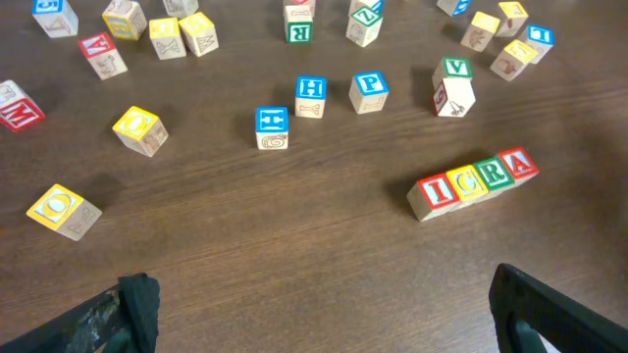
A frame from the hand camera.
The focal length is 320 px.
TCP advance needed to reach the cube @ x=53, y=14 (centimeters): 32
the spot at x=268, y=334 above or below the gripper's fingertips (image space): below
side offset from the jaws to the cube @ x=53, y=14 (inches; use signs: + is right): -11
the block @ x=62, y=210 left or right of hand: left
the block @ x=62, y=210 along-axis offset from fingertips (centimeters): 14
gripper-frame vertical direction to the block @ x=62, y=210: down
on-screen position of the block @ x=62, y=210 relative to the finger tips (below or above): above
